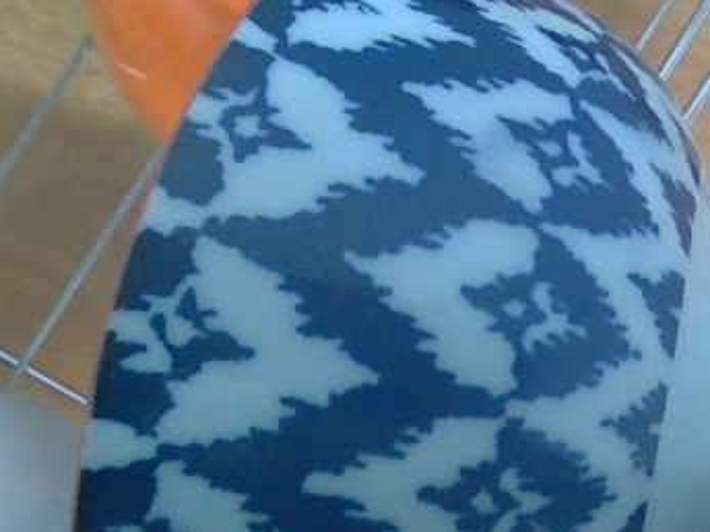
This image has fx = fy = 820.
How much distance separates the camera from the spot at (232, 227) (mm)? No need to be exact. Just the number.
=> 65
Any idea how far the spot at (325, 522) is from the spot at (457, 238) (mm)? No need to be exact. Just the number.
=> 24
What's the distance from my viewpoint to the spot at (46, 341) (mm)? No need to be exact. Just the number.
=> 243
